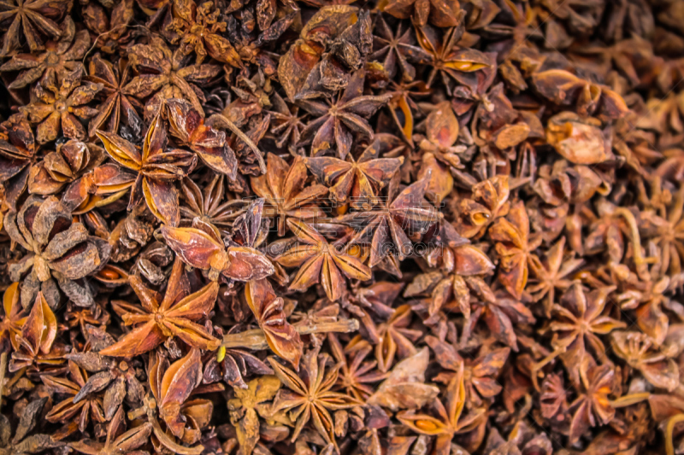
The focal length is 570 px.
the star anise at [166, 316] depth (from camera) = 135mm
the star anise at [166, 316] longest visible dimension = 31mm
